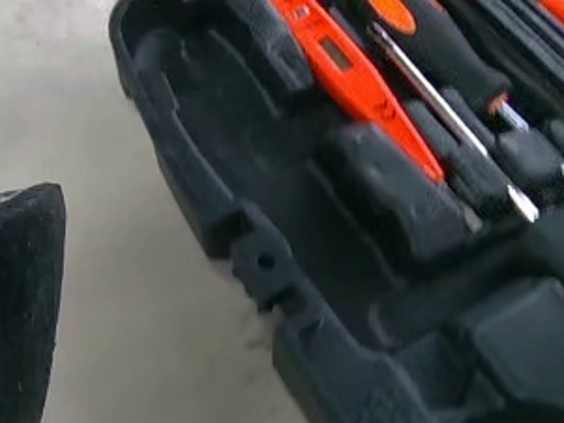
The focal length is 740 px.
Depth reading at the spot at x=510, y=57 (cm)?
27.6 cm
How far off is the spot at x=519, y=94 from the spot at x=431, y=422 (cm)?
13.1 cm
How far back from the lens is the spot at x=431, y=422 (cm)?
19.5 cm
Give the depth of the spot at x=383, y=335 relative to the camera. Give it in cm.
21.9 cm
